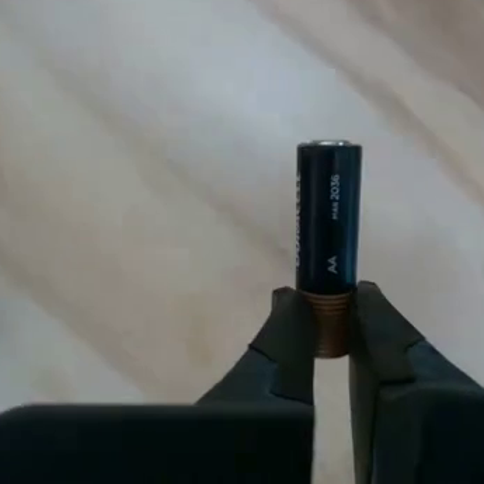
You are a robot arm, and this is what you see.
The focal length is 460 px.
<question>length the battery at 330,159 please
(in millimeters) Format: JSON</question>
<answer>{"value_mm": 42}</answer>
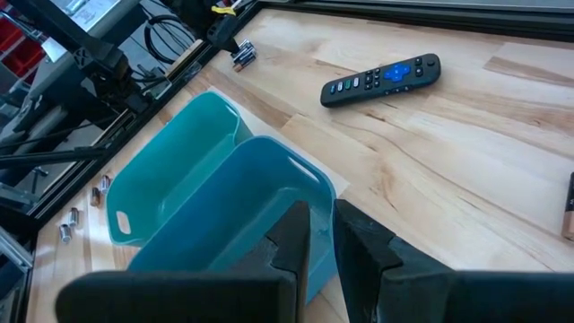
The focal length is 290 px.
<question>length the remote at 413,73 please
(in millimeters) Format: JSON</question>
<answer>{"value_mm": 138}</answer>
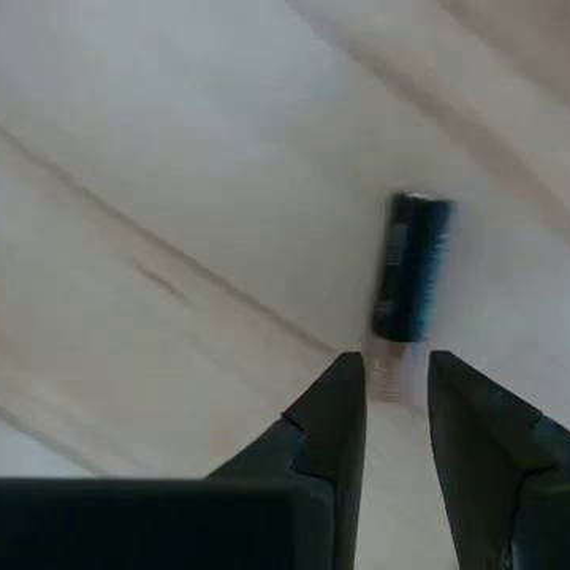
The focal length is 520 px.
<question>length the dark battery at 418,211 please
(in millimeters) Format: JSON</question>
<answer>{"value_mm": 34}</answer>
